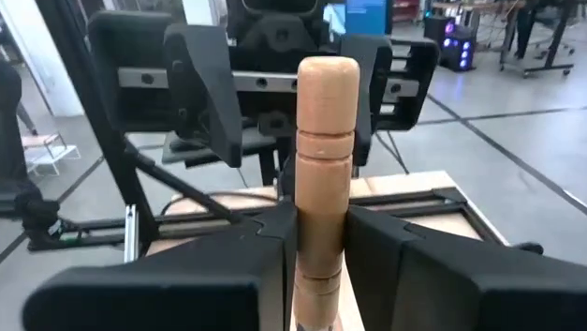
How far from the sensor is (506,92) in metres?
3.807

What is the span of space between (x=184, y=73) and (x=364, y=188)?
72.1cm

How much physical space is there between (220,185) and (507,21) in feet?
16.838

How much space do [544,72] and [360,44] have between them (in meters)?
5.566

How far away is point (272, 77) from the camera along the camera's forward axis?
0.168m

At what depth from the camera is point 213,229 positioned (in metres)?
0.711

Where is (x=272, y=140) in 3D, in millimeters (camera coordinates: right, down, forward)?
(-68, -82, 994)

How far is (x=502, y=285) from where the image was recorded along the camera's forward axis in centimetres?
3.8

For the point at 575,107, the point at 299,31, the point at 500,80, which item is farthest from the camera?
the point at 500,80

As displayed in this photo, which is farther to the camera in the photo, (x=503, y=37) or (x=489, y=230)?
(x=503, y=37)

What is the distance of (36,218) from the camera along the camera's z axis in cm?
65.5

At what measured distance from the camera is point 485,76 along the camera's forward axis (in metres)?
4.394

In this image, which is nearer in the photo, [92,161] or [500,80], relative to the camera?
[92,161]

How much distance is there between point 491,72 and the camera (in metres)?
4.488

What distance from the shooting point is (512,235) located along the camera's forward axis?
1.851 metres

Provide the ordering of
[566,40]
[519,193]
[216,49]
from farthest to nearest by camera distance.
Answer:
[566,40] → [519,193] → [216,49]

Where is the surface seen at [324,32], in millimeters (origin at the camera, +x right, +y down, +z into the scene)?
(17, -74, 169)

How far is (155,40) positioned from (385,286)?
0.153m

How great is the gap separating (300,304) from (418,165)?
105.92 inches

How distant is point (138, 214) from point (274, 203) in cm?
31.5

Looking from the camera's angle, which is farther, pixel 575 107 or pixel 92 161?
pixel 575 107

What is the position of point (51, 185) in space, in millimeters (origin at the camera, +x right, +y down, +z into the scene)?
(-2114, 173, 2609)

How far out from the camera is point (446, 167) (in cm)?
252.1
